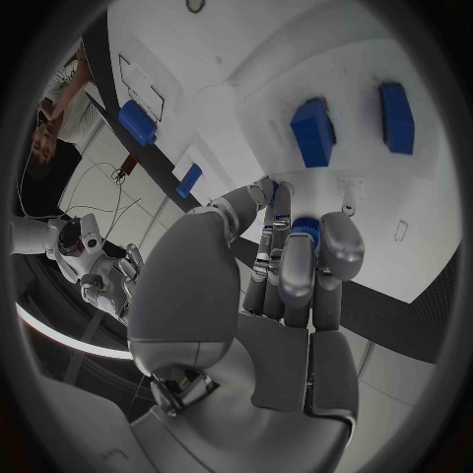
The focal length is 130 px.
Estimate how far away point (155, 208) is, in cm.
169.2
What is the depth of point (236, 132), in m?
0.099
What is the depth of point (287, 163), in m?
0.089
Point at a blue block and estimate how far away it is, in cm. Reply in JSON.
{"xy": [310, 127], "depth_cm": 4.3}
